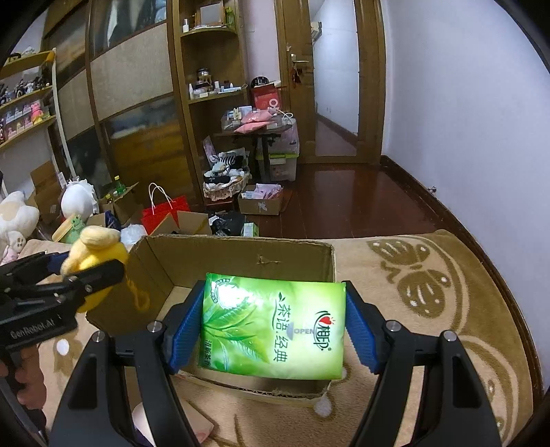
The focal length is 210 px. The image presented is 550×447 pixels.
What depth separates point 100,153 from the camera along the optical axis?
118.5 cm

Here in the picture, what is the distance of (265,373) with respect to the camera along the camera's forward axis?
0.080 metres

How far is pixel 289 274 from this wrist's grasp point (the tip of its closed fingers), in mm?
108

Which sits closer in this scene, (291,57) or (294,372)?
(294,372)

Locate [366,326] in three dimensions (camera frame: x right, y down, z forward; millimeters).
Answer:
(36, 38, 71)

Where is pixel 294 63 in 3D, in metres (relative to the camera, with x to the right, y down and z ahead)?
(0.158, -1.283, 1.286)

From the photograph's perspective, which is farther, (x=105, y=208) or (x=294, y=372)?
(x=105, y=208)

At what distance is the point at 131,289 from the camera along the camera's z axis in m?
0.220

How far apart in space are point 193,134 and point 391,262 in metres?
1.176

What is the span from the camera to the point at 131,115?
103.7cm

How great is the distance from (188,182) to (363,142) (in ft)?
4.994

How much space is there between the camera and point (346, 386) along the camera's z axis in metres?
0.172

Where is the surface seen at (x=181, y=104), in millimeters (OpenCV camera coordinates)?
(-515, -693, 954)

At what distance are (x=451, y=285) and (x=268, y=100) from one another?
5.023 feet

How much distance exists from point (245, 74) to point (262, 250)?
1393 millimetres

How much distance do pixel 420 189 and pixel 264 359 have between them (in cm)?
164.9

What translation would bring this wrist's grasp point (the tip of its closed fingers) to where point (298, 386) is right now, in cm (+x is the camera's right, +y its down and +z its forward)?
(2.6, 13.9, 5.7)

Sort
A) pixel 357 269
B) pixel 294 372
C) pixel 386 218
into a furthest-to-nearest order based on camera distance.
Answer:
pixel 386 218, pixel 357 269, pixel 294 372

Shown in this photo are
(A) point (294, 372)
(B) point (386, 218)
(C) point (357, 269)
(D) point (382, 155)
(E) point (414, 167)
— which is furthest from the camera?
(D) point (382, 155)

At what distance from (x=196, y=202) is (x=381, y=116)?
170.0cm

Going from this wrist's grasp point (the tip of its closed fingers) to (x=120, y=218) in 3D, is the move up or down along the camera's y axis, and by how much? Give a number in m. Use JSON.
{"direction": "up", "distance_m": 0.091}

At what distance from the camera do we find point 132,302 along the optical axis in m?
0.218

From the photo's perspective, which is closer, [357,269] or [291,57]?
[357,269]

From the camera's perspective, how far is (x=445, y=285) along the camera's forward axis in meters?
0.250

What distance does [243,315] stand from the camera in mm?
88

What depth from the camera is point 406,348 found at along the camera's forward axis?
2.15 inches

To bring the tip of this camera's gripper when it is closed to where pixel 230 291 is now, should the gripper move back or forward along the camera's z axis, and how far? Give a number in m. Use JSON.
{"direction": "back", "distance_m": 0.037}
